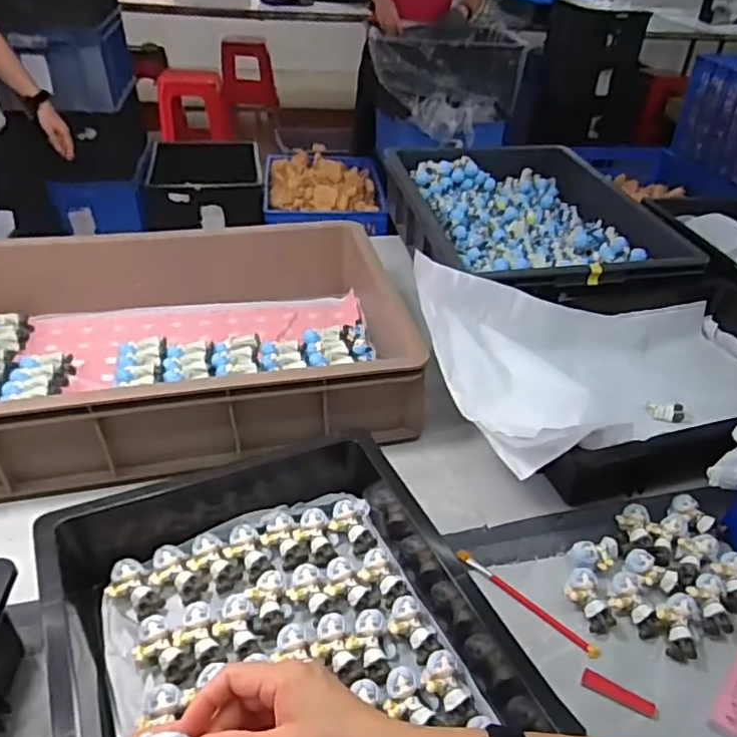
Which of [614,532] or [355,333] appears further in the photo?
[355,333]

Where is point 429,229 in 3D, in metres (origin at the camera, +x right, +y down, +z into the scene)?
(0.103, -0.219, 1.038)

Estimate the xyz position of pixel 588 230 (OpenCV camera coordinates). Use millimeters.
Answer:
(383, -234, 1086)

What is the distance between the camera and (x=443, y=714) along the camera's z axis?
1.518 ft

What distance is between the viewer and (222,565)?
1.911ft

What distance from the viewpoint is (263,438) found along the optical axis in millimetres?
714

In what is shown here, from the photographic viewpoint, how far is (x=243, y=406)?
67.9 cm

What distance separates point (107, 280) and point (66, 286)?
5.6cm

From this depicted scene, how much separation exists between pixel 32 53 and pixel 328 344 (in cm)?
187.1

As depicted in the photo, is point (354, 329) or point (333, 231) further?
point (333, 231)

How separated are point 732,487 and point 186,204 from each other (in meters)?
2.165

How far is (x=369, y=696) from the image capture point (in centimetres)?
46.0

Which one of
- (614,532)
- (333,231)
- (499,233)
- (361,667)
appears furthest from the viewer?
(499,233)

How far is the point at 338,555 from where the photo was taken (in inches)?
23.61

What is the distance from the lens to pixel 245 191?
2356 mm

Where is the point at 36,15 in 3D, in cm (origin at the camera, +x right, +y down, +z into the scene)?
(-99.3, -104.8, 215.7)

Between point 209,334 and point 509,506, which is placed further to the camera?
point 209,334

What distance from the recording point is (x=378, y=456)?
60.5cm

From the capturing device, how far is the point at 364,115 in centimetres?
257.7

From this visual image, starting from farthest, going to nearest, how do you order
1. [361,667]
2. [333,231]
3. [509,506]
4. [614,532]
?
[333,231] → [509,506] → [614,532] → [361,667]

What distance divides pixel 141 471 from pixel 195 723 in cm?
39.9

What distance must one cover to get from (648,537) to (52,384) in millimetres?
727

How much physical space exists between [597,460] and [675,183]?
2.025m
